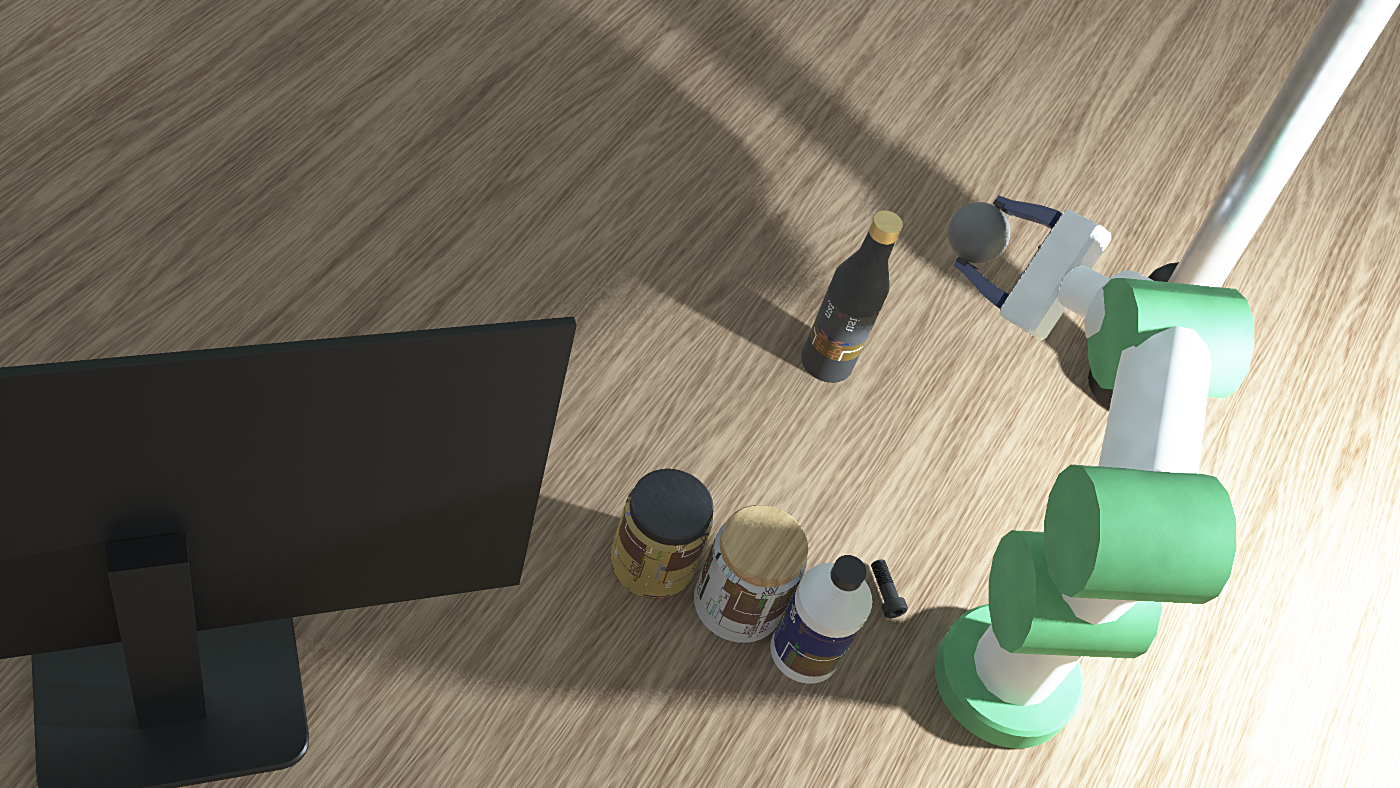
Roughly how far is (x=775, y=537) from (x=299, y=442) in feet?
1.64

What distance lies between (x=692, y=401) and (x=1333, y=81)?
696mm

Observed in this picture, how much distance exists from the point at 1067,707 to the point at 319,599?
710 millimetres

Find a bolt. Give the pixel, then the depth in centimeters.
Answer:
[888,591], 154.8 centimeters

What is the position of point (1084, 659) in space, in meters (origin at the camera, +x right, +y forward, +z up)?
(0.387, 1.571, -0.268)

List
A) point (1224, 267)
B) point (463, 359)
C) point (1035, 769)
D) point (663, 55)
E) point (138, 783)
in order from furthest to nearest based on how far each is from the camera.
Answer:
point (663, 55) → point (1224, 267) → point (1035, 769) → point (138, 783) → point (463, 359)

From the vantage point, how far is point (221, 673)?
137.0 centimetres

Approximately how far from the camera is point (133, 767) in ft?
4.29

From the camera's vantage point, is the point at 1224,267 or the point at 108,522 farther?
the point at 1224,267

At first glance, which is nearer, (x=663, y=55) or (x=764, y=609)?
(x=764, y=609)

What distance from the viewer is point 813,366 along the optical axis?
170.7 cm

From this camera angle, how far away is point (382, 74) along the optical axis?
6.097 feet

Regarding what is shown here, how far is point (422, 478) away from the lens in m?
1.17

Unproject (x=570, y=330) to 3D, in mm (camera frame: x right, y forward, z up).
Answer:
(-89, 1070, 44)

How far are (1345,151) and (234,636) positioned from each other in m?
1.60

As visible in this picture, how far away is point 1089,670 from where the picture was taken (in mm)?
1564

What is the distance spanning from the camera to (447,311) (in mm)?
1668

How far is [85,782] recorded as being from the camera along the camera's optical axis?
4.235 feet

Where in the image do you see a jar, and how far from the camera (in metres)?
(751,573), 1.408 metres
